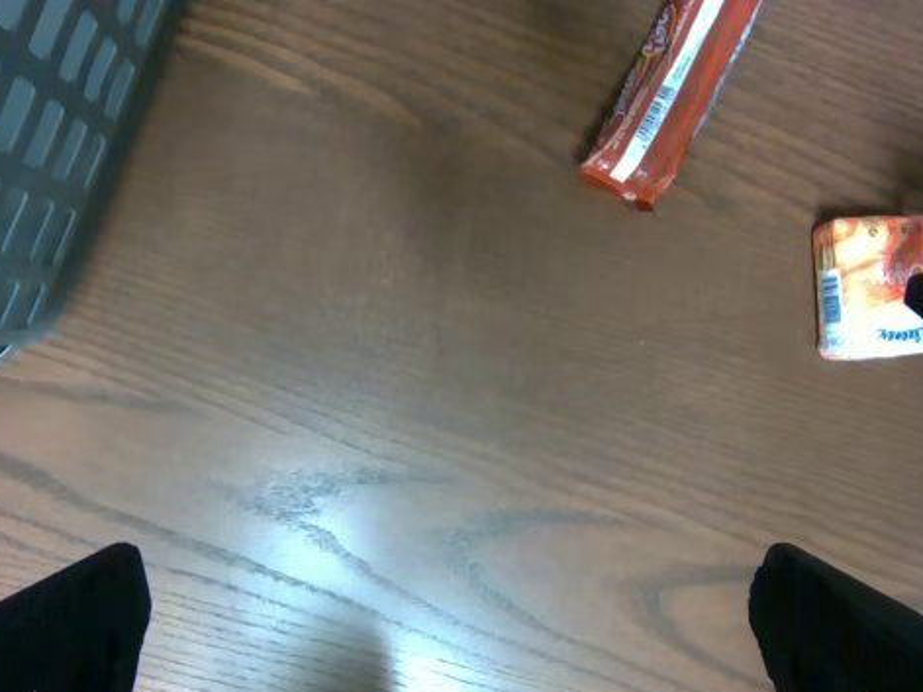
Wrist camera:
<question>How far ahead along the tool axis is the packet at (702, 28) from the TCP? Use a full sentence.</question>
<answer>The forward offset of the packet at (702, 28) from the gripper's fingertips along the approach axis is 29.2 cm.</answer>
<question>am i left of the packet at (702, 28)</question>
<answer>yes</answer>
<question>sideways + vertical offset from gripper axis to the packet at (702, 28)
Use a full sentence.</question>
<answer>The in-plane displacement from the gripper axis to the packet at (702, 28) amounts to 13.1 cm right and 8.0 cm up.</answer>
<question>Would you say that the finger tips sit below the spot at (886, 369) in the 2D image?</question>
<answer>Yes.</answer>
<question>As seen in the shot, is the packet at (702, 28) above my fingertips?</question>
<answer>Yes.</answer>
